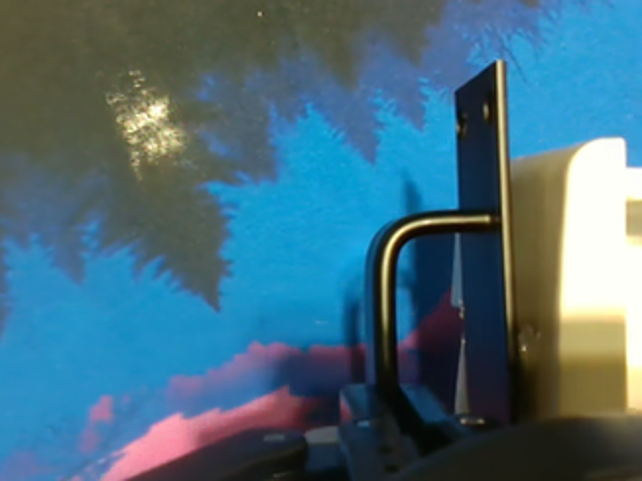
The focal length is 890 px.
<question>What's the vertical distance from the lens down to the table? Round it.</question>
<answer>The camera is at 37 cm.</answer>
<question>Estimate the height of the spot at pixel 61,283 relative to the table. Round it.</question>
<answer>Its height is 0 cm.</answer>
